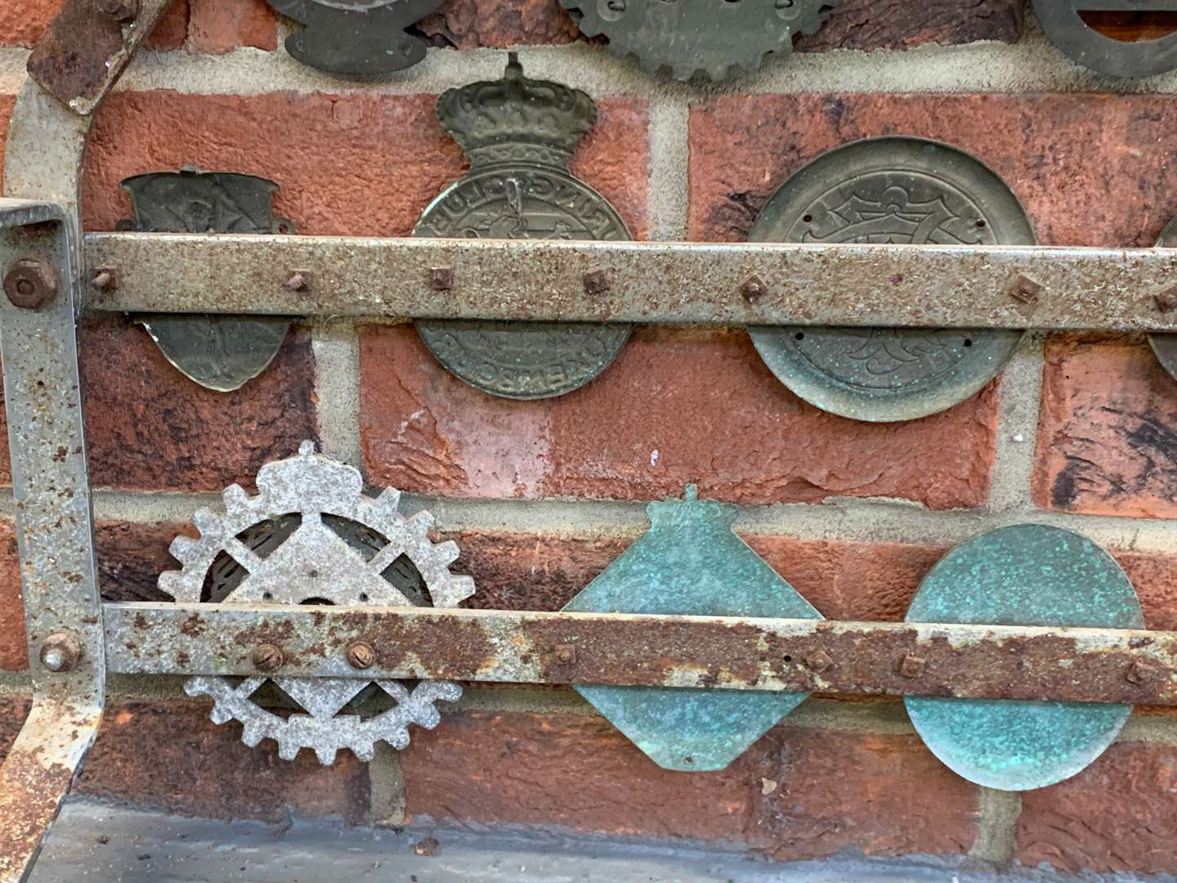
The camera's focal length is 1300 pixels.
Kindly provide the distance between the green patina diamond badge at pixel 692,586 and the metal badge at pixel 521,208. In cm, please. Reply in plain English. My estimate is 13.4 centimetres.
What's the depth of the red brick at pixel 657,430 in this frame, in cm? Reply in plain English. Roughly 42.9 centimetres.
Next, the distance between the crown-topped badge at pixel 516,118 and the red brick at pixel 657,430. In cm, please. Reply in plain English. About 11.0 centimetres, straight-line.
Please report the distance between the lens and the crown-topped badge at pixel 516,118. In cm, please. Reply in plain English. Roughly 40.1 centimetres from the viewpoint.
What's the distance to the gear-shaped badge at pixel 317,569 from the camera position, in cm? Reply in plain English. Estimated at 42.9 centimetres.
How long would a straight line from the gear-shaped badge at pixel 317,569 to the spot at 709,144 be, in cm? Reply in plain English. About 18.7 centimetres, straight-line.
